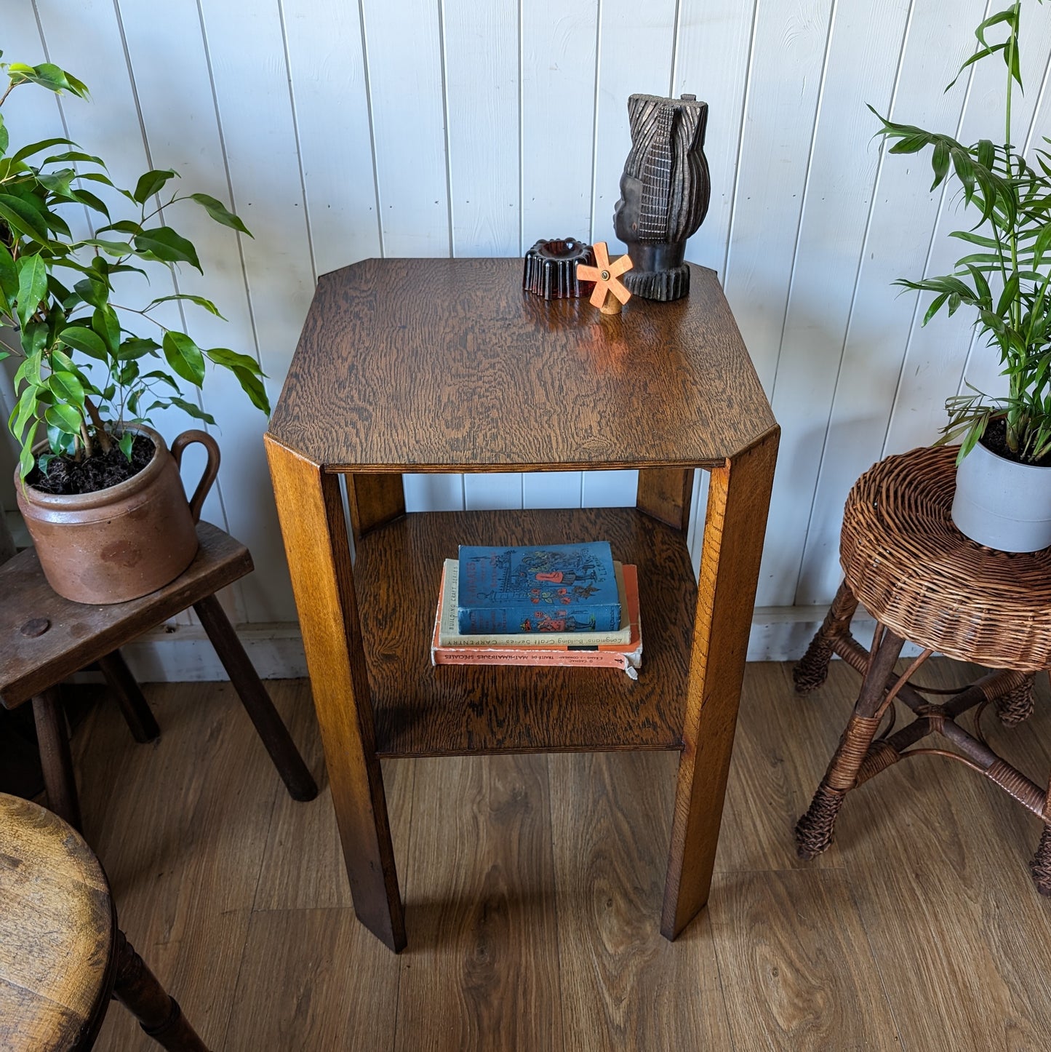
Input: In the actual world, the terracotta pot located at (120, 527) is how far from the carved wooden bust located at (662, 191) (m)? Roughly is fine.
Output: 0.57 m
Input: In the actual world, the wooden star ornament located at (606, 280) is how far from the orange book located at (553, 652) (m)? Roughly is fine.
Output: 0.35 m
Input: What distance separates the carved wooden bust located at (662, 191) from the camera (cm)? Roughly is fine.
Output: 129 cm
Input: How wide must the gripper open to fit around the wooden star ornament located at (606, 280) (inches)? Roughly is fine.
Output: 2 in
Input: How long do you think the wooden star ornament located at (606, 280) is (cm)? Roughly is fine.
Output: 6 cm
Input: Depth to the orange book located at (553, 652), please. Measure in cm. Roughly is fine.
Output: 141 cm
